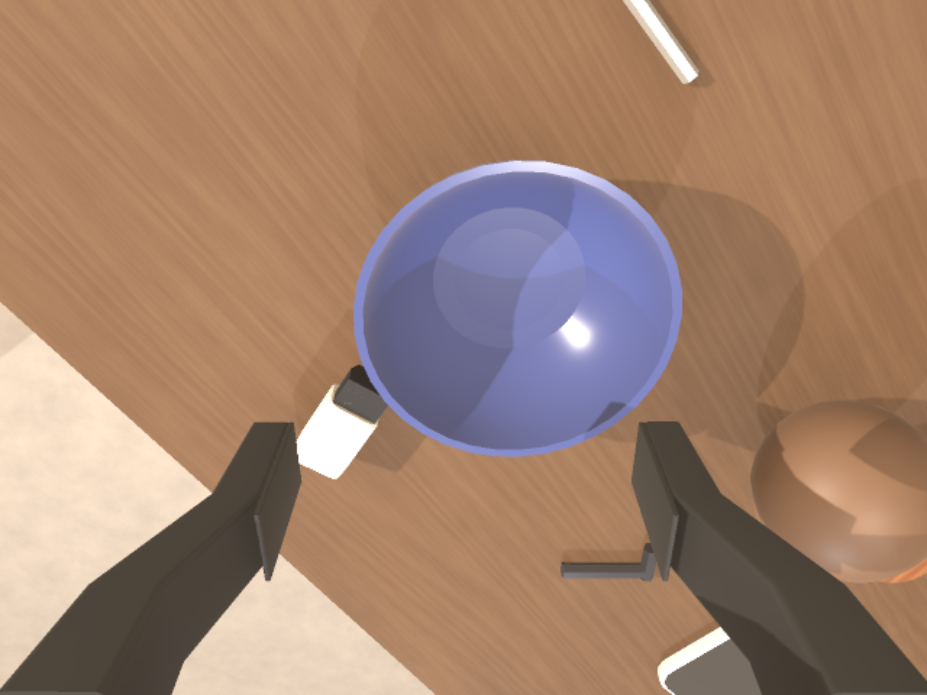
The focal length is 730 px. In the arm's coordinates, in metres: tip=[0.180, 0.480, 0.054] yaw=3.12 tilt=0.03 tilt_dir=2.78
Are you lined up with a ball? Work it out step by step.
Ball: pixel (846, 488)
Spot straight below the gripper: (459, 289)
Offset right in the picture ≈ 0.129 m
Offset up in the picture ≈ -0.050 m
Picture right, in the arm's axes = (cos(yaw), sin(yaw)) = (cos(3.12), sin(3.12)) = (-1.000, 0.022)
Picture up, in the arm's axes = (-sin(yaw), cos(yaw)) = (-0.022, -1.000)
Move = offset right × picture right + offset up × picture up = 0.129 × (-1.000, 0.022) + (-0.050) × (-0.022, -1.000) = (-0.128, 0.053) m
New position = tip + move = (0.180, 0.480) + (-0.128, 0.053) = (0.052, 0.533) m
Distance to move = √((-0.128)² + 0.053²) = 0.139 m
Lined up (within 0.02 m)? 0.139 ≥ 0.02, so no
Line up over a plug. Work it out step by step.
Plug: pixel (341, 424)
Spot straight below the gripper: (459, 289)
Offset right in the picture ≈ -0.045 m
Offset up in the picture ≈ -0.049 m
Picture right, in the arm's axes = (cos(yaw), sin(yaw)) = (cos(3.12), sin(3.12)) = (-1.000, 0.022)
Picture up, in the arm's axes = (-sin(yaw), cos(yaw)) = (-0.022, -1.000)
Move = offset right × picture right + offset up × picture up = -0.045 × (-1.000, 0.022) + (-0.049) × (-0.022, -1.000) = (0.046, 0.048) m
New position = tip + move = (0.180, 0.480) + (0.046, 0.048) = (0.226, 0.528) m
Distance to move = √(0.046² + 0.048²) = 0.066 m
Already lined up (within 0.02 m)? 0.066 ≥ 0.02, so no
